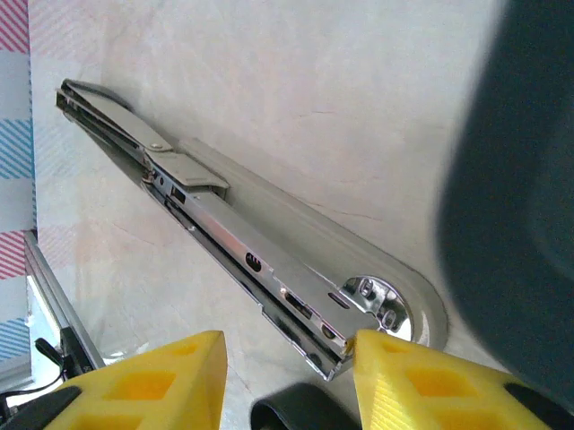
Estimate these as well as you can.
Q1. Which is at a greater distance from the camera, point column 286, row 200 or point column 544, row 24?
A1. Point column 286, row 200 is deeper.

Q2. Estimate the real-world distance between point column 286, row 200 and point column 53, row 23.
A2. Straight line: 329 mm.

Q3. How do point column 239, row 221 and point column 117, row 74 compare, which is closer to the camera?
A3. It's point column 239, row 221.

